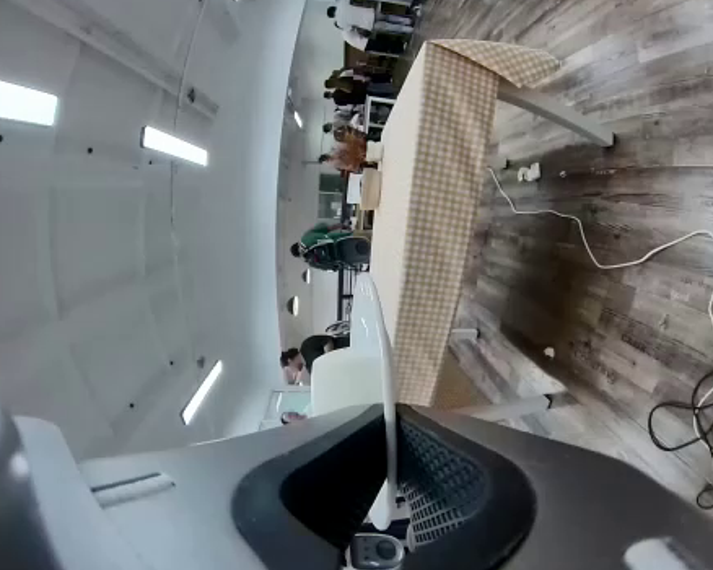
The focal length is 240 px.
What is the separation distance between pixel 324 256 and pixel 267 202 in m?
2.129

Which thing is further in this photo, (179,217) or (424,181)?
(179,217)

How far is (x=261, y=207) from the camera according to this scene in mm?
4046

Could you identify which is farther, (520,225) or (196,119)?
(196,119)

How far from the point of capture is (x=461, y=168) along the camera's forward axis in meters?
0.512

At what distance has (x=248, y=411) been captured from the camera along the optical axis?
418.5 centimetres

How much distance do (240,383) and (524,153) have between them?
562.5 centimetres

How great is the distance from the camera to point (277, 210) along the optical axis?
13.727 ft

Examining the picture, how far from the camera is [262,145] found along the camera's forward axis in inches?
148.00

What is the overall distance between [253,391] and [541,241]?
5.368 m

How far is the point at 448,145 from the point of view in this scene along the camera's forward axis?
19.62 inches

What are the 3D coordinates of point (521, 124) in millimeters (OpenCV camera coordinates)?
(864, -874, 991)

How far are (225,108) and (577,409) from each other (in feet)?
17.910

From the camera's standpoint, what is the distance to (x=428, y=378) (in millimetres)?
677

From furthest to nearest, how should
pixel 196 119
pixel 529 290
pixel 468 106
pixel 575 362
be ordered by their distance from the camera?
pixel 196 119
pixel 529 290
pixel 575 362
pixel 468 106

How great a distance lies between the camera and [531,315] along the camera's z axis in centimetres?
97.0

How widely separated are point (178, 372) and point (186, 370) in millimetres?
233

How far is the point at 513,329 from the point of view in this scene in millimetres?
1093

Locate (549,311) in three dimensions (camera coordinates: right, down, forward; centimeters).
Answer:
(82.1, 12.2, 85.9)

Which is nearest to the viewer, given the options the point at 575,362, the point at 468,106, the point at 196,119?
the point at 468,106

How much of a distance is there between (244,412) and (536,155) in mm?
5291

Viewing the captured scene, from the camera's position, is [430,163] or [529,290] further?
[529,290]

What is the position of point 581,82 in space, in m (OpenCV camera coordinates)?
(0.879, -0.833, 0.560)
